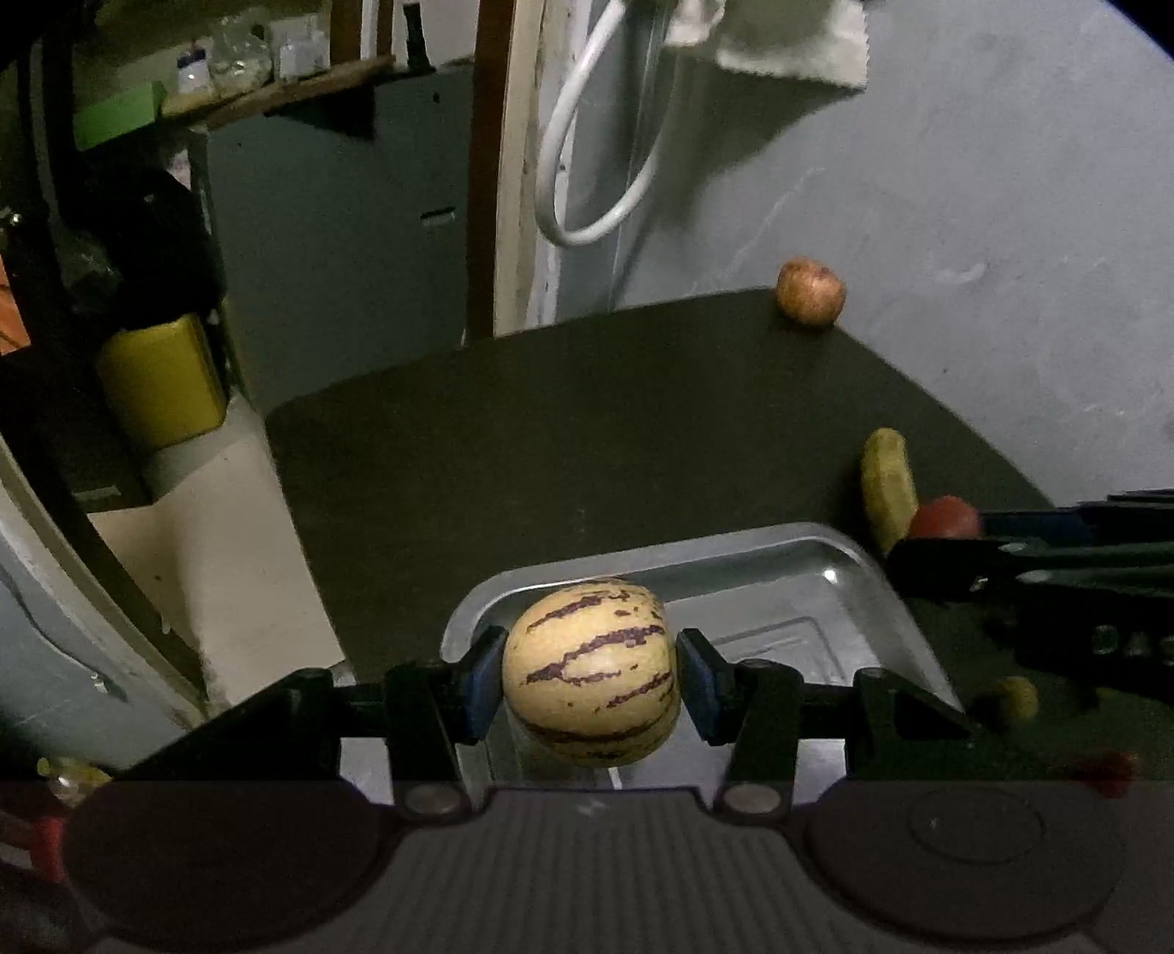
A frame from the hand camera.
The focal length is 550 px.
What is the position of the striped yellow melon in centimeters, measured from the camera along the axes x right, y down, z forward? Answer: -0.2, 3.8, 12.4
